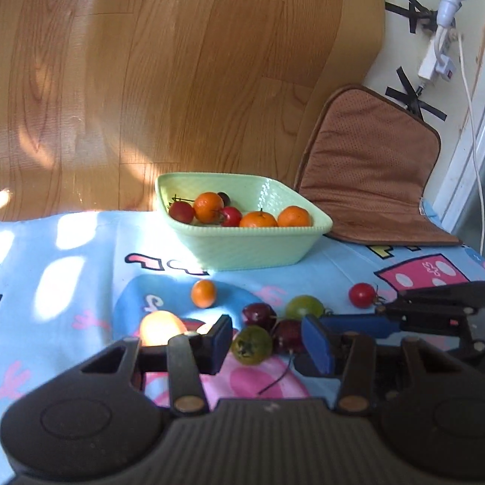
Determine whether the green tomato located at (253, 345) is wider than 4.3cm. no
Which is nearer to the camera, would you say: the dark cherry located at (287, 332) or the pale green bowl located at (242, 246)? The dark cherry is closer.
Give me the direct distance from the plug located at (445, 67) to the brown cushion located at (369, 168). Somewhere around 27.0cm.
